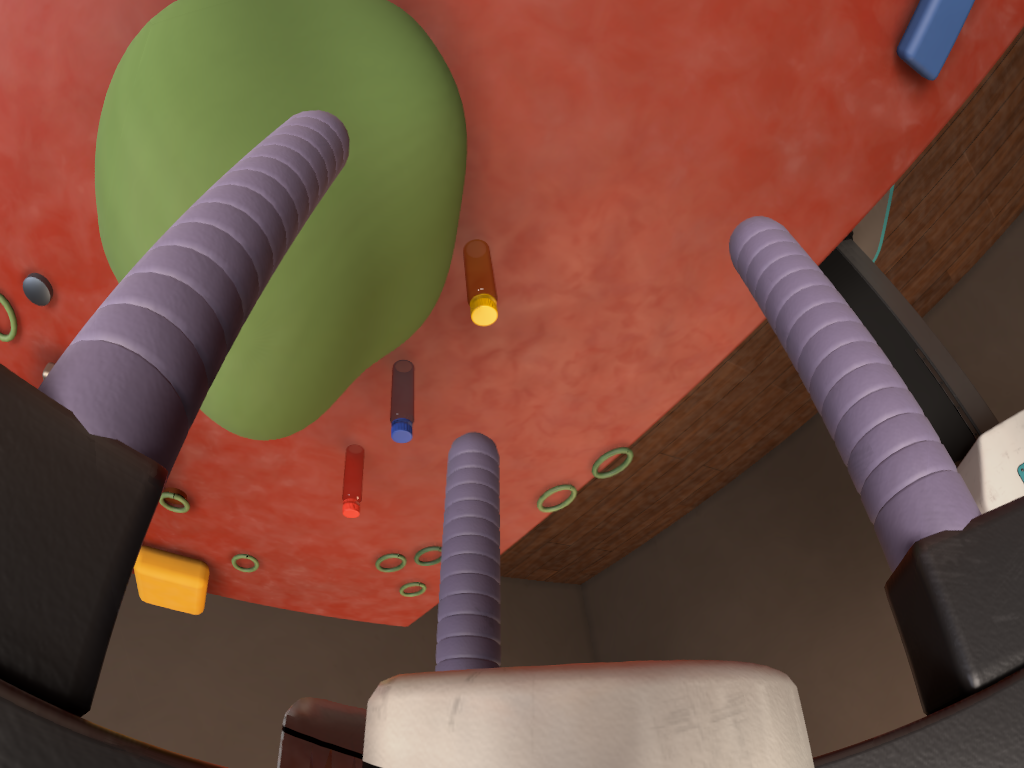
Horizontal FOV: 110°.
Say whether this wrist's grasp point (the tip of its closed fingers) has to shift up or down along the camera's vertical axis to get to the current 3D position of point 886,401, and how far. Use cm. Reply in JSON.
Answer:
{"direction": "down", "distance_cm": 2.9}

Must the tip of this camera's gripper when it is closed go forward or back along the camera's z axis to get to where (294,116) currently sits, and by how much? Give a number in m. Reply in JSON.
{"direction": "back", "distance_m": 0.044}

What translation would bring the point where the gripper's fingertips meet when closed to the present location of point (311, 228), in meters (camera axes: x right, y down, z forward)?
(-0.080, -0.034, 0.053)

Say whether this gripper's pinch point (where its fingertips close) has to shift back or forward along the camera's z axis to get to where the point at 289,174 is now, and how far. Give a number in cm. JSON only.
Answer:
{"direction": "back", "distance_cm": 6.2}

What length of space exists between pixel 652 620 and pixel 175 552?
2.333 metres

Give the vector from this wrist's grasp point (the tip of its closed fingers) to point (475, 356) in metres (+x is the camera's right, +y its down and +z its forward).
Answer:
(-0.038, -0.001, 0.381)

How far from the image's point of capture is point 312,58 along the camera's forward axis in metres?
0.177

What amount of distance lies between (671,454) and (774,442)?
0.513 m

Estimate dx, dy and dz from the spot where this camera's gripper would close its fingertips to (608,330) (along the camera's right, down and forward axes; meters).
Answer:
(0.092, -0.026, 0.376)

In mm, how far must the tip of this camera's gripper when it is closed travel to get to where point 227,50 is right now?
147

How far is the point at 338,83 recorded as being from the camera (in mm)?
186

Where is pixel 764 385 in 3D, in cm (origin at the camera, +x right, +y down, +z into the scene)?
(94.2, 0.6, 183.6)

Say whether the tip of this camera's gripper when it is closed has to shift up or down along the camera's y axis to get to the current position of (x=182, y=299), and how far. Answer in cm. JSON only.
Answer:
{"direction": "down", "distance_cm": 1.7}

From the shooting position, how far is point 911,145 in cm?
37.5

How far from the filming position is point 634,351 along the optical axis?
54.0 cm

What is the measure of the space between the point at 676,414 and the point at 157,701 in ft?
7.532

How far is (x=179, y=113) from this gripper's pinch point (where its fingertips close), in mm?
141

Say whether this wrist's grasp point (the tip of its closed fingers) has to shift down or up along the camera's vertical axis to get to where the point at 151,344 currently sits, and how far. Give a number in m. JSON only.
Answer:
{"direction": "down", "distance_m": 0.022}

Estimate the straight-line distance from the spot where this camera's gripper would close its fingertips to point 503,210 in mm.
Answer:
289

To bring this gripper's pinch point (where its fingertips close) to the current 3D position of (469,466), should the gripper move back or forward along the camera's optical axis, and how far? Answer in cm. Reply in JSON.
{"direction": "forward", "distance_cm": 2.3}
